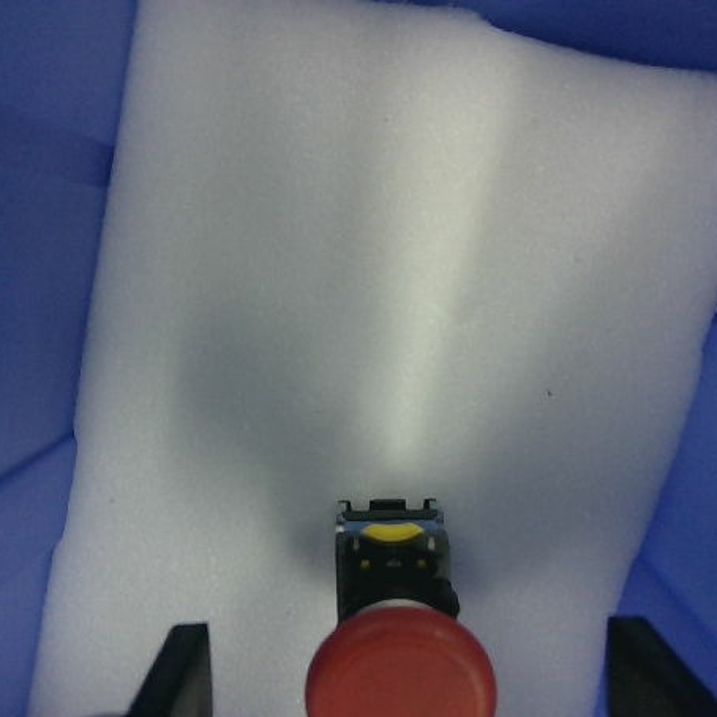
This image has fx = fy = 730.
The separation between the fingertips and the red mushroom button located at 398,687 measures 15mm.
